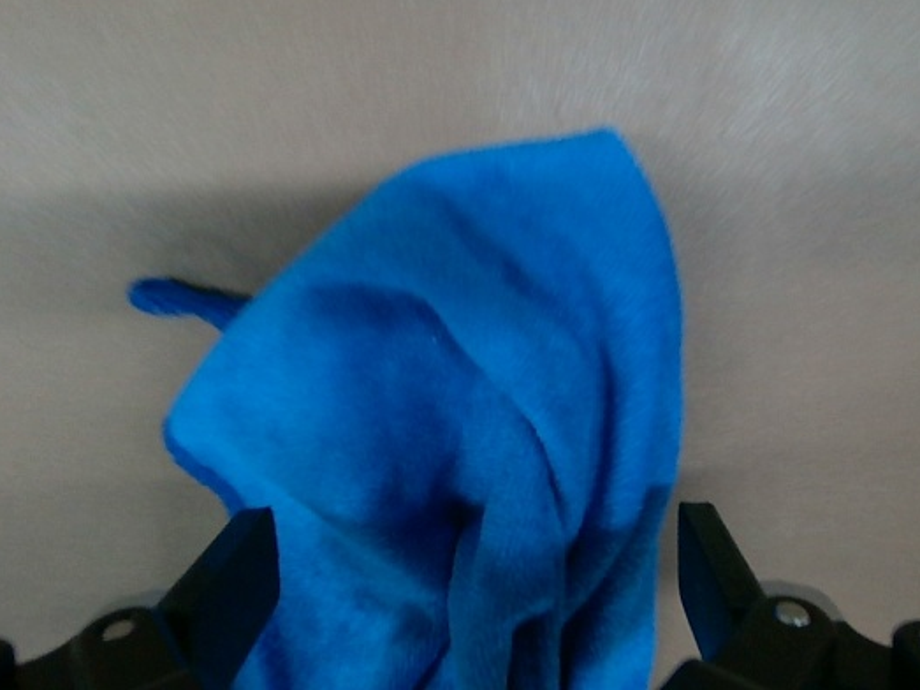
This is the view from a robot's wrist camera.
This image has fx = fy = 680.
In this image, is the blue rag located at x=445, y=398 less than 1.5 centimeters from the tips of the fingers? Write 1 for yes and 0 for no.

0

